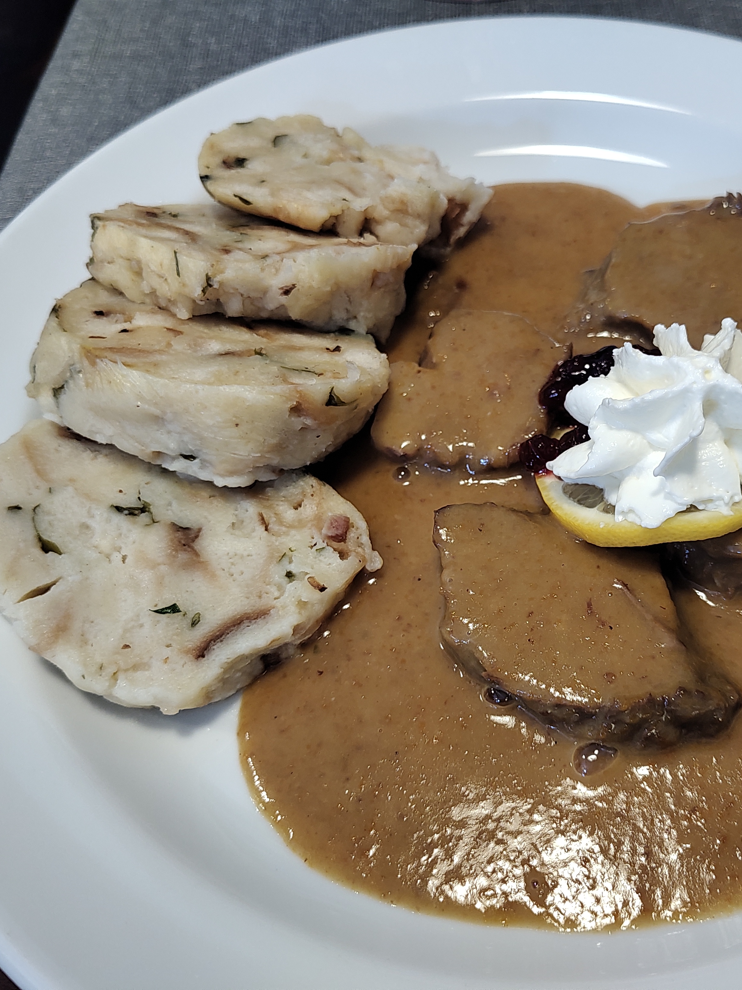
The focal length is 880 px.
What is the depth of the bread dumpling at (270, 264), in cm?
22.2
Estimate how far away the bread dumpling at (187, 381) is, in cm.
20.4
